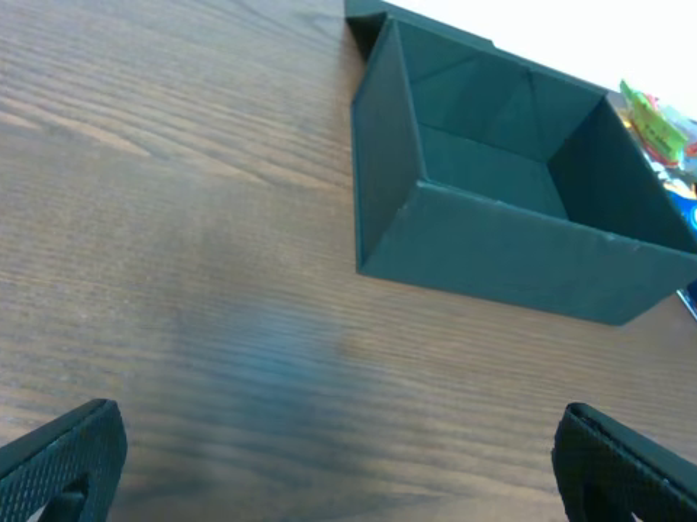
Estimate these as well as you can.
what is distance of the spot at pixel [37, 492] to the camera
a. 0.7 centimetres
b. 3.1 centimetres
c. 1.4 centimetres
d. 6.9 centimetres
d
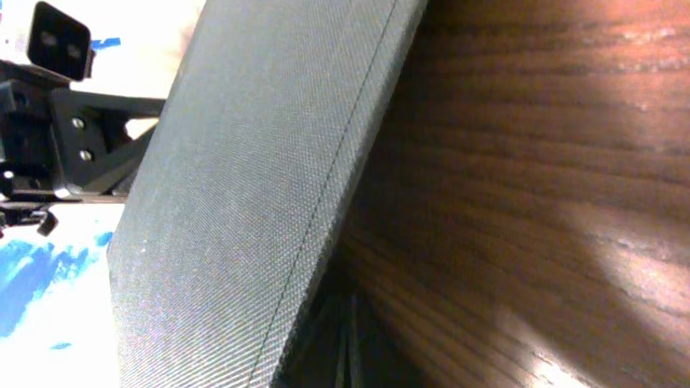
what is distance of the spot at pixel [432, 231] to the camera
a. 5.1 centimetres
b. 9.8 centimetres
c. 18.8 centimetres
b
